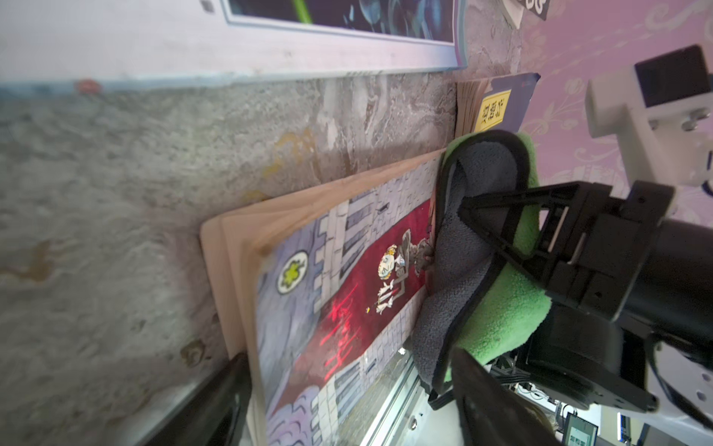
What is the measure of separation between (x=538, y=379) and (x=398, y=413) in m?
0.140

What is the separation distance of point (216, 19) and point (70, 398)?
0.097 m

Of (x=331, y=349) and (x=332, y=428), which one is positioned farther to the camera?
(x=332, y=428)

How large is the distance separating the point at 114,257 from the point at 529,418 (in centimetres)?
11.1

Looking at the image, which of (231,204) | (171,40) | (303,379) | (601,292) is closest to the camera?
(171,40)

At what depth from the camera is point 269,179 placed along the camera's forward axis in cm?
9.2

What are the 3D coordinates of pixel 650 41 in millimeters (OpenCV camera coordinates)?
(385, -223, 332)

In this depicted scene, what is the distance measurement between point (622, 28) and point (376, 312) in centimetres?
49.1

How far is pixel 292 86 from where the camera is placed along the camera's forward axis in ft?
0.305

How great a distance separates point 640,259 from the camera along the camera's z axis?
127 mm

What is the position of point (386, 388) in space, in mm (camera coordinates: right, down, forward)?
(24, 125, 207)

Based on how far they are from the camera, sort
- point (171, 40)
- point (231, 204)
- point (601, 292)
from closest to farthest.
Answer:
1. point (171, 40)
2. point (231, 204)
3. point (601, 292)

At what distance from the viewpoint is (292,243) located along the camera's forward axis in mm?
86

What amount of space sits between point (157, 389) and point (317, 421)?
84mm

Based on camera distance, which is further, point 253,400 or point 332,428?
point 332,428

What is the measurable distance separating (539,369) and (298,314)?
27.1 cm

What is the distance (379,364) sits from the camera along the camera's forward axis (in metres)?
0.182

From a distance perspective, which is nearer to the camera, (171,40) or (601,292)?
(171,40)

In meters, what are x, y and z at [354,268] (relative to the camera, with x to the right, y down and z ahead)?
(-0.001, 0.021, 0.125)

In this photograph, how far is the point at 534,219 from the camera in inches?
7.13

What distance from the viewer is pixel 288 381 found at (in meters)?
0.102

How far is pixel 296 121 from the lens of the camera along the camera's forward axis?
97 millimetres

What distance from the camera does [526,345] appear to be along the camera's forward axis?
262 mm
